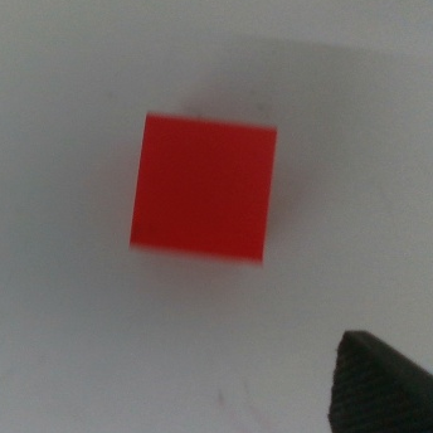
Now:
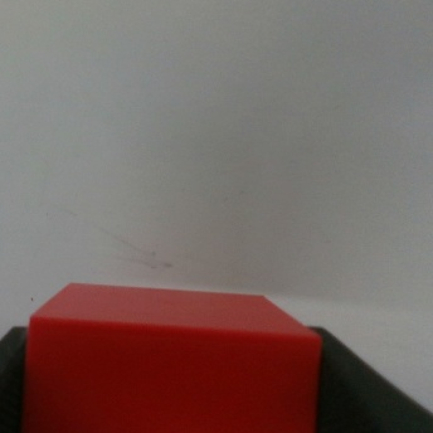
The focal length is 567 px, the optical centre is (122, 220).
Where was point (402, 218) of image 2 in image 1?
out of view
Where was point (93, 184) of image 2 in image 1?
out of view
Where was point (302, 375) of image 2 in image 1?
on the gripper
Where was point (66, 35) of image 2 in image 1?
out of view
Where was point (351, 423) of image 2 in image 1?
on the gripper
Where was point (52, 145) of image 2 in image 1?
out of view
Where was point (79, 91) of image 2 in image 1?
out of view
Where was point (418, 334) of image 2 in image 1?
out of view
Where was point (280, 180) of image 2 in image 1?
out of view
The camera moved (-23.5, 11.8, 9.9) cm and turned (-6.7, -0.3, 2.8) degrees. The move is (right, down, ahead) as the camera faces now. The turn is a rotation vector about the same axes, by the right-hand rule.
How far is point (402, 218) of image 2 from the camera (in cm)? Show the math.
Same point in image 1: out of view, so can't triangulate
Depth by eye: about 17.7 cm
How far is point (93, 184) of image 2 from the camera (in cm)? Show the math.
Same point in image 1: out of view, so can't triangulate
Depth by eye: about 18.3 cm
